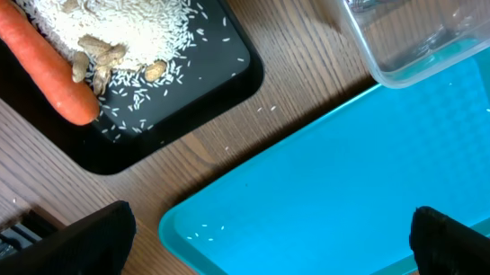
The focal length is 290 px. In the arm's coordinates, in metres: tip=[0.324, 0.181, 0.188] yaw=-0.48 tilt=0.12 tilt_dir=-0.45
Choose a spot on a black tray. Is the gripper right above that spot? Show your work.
Black tray: pixel (197, 99)
Spot straight below the gripper: (246, 58)
Gap right in the image ≈ -0.049 m
Gap up in the image ≈ -0.039 m
Image right, in the arm's axes = (cos(yaw), sin(yaw)) = (cos(-0.48), sin(-0.48)) = (0.887, -0.462)
Image up, in the arm's axes = (-sin(yaw), cos(yaw)) = (0.462, 0.887)
Move = gap right × image right + gap up × image up = -0.049 × (0.887, -0.462) + (-0.039) × (0.462, 0.887) = (-0.061, -0.012) m
Target = tip + move = (0.324, 0.181) + (-0.061, -0.012) = (0.263, 0.169) m
Distance to move = √((-0.061)² + (-0.012)²) = 0.062 m
Lined up (within 0.02 m)? 0.062 ≥ 0.02, so no
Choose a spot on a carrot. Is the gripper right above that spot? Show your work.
Carrot: pixel (69, 95)
Spot straight below the gripper: (246, 58)
Gap right in the image ≈ -0.147 m
Gap up in the image ≈ -0.020 m
Image right, in the arm's axes = (cos(yaw), sin(yaw)) = (cos(-0.48), sin(-0.48)) = (0.887, -0.462)
Image up, in the arm's axes = (-sin(yaw), cos(yaw)) = (0.462, 0.887)
Move = gap right × image right + gap up × image up = -0.147 × (0.887, -0.462) + (-0.020) × (0.462, 0.887) = (-0.140, 0.050) m
Target = tip + move = (0.324, 0.181) + (-0.140, 0.050) = (0.184, 0.231) m
Distance to move = √((-0.140)² + 0.050²) = 0.149 m
Lined up (within 0.02 m)? 0.149 ≥ 0.02, so no
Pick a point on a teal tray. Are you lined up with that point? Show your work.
Teal tray: pixel (305, 213)
Spot straight below the gripper: (246, 58)
Gap right in the image ≈ 0.067 m
Gap up in the image ≈ -0.200 m
Image right, in the arm's axes = (cos(yaw), sin(yaw)) = (cos(-0.48), sin(-0.48)) = (0.887, -0.462)
Image up, in the arm's axes = (-sin(yaw), cos(yaw)) = (0.462, 0.887)
Move = gap right × image right + gap up × image up = 0.067 × (0.887, -0.462) + (-0.200) × (0.462, 0.887) = (-0.033, -0.208) m
Target = tip + move = (0.324, 0.181) + (-0.033, -0.208) = (0.291, -0.027) m
Distance to move = √((-0.033)² + (-0.208)²) = 0.211 m
Lined up (within 0.02 m)? 0.211 ≥ 0.02, so no
